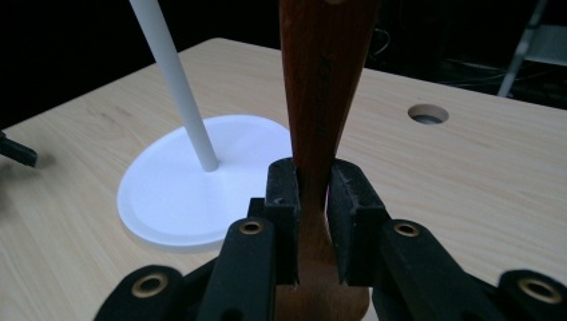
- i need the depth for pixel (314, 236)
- approximately 104 mm
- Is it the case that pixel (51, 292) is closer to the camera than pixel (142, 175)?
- yes
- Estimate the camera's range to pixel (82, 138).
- approximately 435 mm
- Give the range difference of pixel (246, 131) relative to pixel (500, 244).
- approximately 151 mm
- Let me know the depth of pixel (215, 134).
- approximately 386 mm
